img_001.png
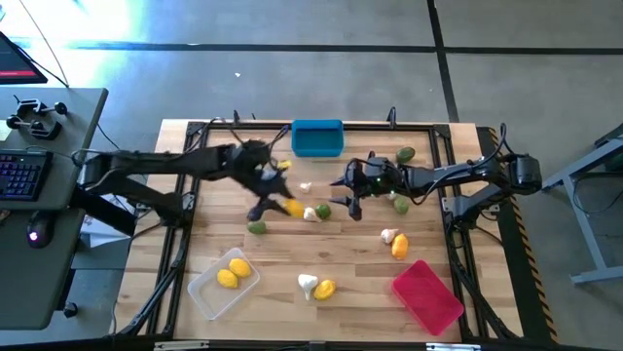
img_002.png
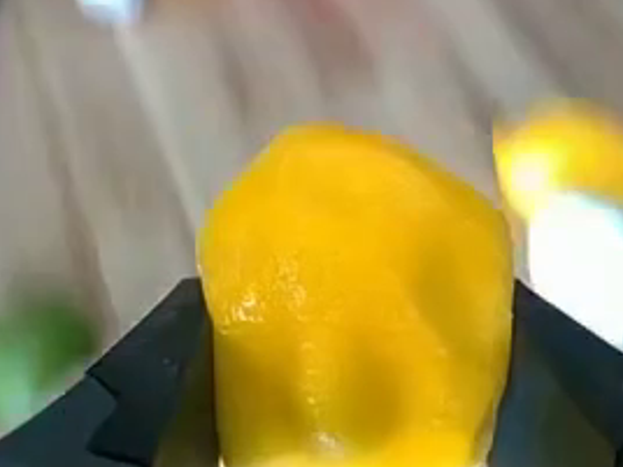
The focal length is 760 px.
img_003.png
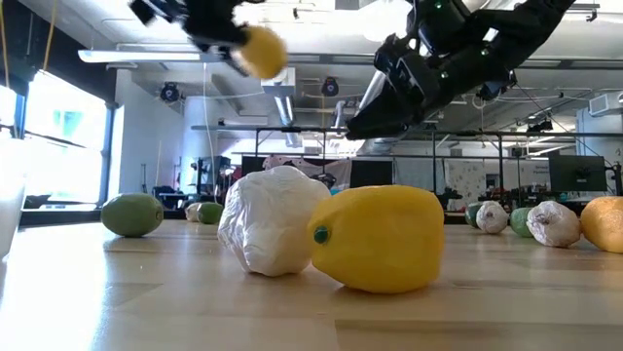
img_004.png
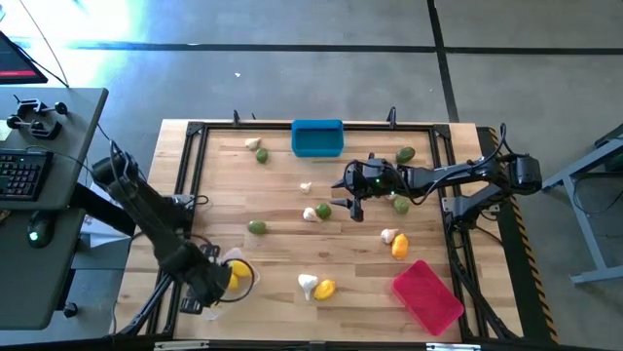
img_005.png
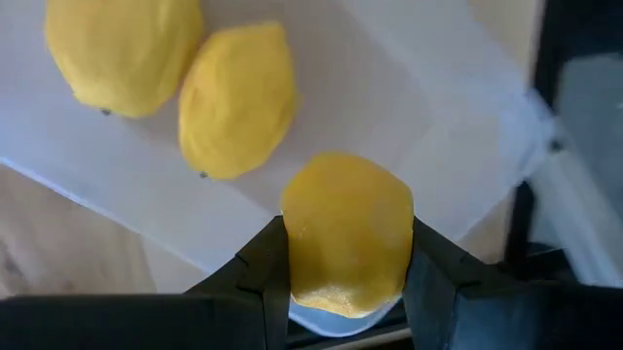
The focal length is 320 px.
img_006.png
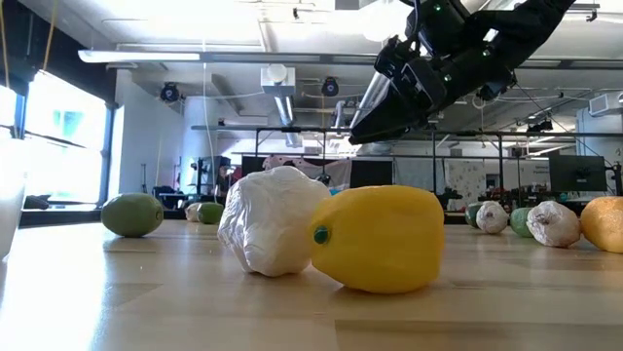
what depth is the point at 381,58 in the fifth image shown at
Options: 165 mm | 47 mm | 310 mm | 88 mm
165 mm

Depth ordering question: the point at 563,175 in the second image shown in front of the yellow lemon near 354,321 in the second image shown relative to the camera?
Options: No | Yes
No

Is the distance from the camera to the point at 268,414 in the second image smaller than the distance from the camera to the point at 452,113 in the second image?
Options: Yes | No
Yes

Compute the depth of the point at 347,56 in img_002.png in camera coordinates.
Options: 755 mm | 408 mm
408 mm

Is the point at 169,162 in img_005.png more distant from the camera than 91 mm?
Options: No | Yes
Yes

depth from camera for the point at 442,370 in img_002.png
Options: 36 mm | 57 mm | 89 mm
89 mm

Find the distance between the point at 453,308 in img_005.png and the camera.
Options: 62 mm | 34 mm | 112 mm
62 mm

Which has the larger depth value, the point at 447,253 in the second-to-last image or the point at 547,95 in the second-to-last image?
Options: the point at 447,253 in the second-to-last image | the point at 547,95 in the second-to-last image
the point at 547,95 in the second-to-last image

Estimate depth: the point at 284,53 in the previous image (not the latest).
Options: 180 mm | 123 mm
123 mm

